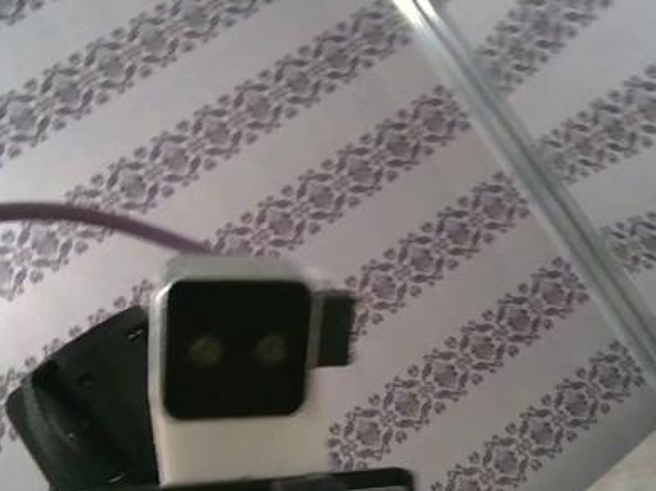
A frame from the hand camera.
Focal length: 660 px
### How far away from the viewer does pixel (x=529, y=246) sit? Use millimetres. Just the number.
857

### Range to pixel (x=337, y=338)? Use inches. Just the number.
7.8

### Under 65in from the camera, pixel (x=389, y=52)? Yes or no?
yes

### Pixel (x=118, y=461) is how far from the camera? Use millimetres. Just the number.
242

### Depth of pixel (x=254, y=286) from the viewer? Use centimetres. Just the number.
17.7

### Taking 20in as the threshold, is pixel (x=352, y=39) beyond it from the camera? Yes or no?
yes

